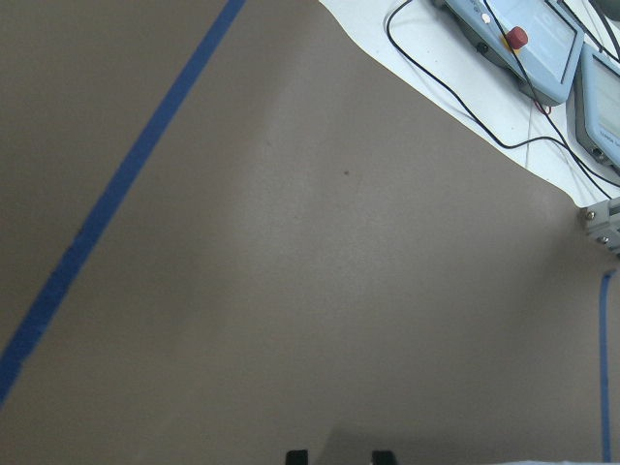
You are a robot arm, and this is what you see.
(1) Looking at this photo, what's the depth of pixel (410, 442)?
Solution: 0.270 meters
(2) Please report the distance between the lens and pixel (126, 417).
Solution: 0.206 meters
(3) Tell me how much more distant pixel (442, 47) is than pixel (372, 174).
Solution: 0.283 meters
